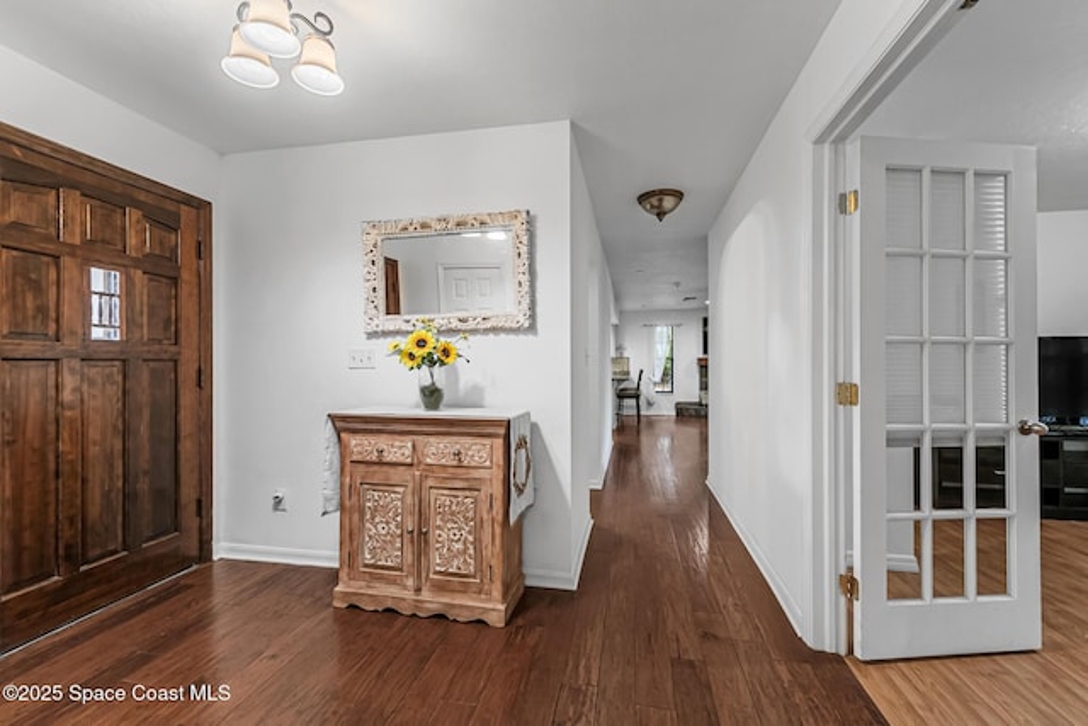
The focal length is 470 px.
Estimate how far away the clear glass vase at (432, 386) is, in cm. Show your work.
Endpoints: (431, 366), (431, 411)
True span ≈ 22.4 cm
Span in the image = 411 - 366 = 45 px
Depth = focal length · true span / span in the image = 470 · 22.4 / 45 = 234.0 cm
